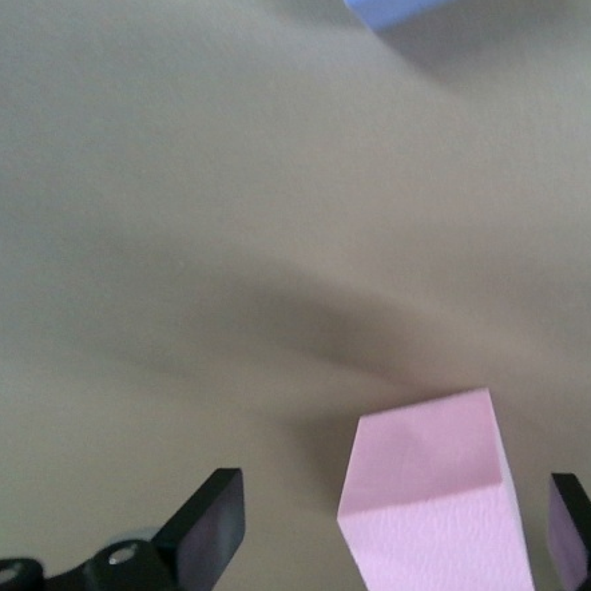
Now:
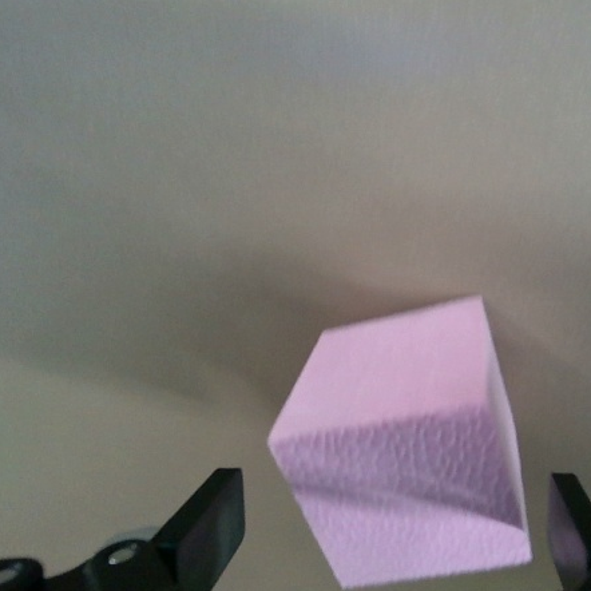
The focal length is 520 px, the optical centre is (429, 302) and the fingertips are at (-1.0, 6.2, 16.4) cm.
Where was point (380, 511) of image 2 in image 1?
[421, 568]
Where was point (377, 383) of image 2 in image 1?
[417, 468]
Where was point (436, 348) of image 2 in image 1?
[459, 437]
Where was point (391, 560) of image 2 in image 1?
out of view
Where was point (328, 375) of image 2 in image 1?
[375, 459]
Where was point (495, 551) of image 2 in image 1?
out of view
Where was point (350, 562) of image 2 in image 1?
out of view
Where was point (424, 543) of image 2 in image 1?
out of view
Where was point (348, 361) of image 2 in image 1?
[388, 446]
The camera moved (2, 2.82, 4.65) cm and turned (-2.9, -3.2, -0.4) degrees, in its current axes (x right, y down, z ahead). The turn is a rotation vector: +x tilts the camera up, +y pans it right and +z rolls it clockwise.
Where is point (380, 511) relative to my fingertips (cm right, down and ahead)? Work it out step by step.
Match in image 1: (421, 568)
Lens distortion: small
With the camera's turn undone = (421, 568) rotated by (2.9, 3.2, 0.4) degrees = (448, 536)
Shift in x = 448 - 380 = 68 px
Pixels from centre = 448 - 429 = 19 px
Depth = (focal length · move right - pixels from centre · move ahead) / shift = (520 · 2 - 19 · 4.65) / 68 = (1040 - 88.35) / 68 = 951.65 / 68 = 14.0 cm
Right of the camera = (x - centre x) · depth / focal length = (380 - 429) · 14.0 / 520 = -1.3 cm
Down from the camera = (y - centre y) · depth / focal length = (511 - 302) · 14.0 / 520 = 5.6 cm
Offset = (right, down, depth) - fingertips = (-1.3, 5.6, 14.0) - (-1.0, 6.2, 16.4) = (-0.3, -0.6, -2.4) cm
Between the fingers? yes
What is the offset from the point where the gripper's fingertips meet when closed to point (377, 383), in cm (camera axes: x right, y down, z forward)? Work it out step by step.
Match in image 1: (417, 468)
Lens distortion: small
With the camera's turn undone = (417, 468) rotated by (2.9, 3.2, 0.4) degrees = (445, 439)
Shift in x = 445 - 377 = 68 px
Pixels from centre = 445 - 429 = 16 px
Depth = (focal length · move right - pixels from centre · move ahead) / shift = (520 · 2 - 16 · 4.65) / 68 = (1040 - 74.4) / 68 = 965.6 / 68 = 14.2 cm
Right of the camera = (x - centre x) · depth / focal length = (377 - 429) · 14.2 / 520 = -1.4 cm
Down from the camera = (y - centre y) · depth / focal length = (383 - 302) · 14.2 / 520 = 2.2 cm
Offset = (right, down, depth) - fingertips = (-1.4, 2.2, 14.2) - (-1.0, 6.2, 16.4) = (-0.4, -4.0, -2.2) cm
Between the fingers? no
